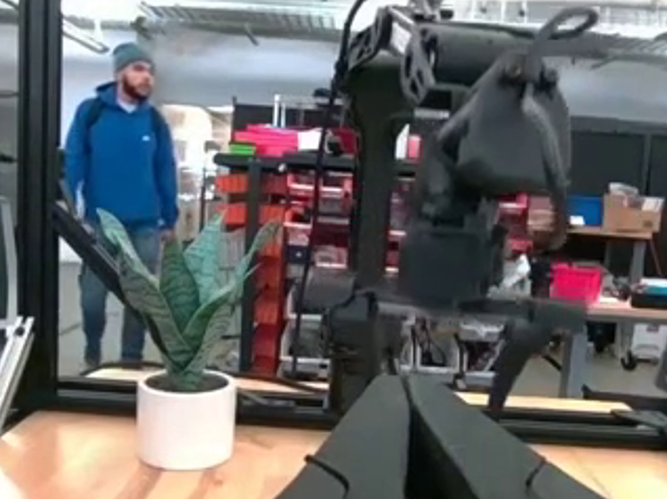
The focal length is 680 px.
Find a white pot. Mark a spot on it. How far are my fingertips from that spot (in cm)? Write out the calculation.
Where the fingertips would meet: at (400, 401), depth ≈ 10.9 cm
White pot: at (185, 420), depth ≈ 63.7 cm
Forward = object depth - fingertip depth = 63.7 - 10.9 = 52.8 cm
Right of the fingertips ≈ -15.0 cm
Down from the fingertips ≈ 10.8 cm
Straight-line distance = √(forward² + right² + down²) = √(52.8² + (-15.0)² + 10.8²) = 55.9 cm
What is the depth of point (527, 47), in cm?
38.9
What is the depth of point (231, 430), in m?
0.68
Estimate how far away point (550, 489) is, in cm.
6.6
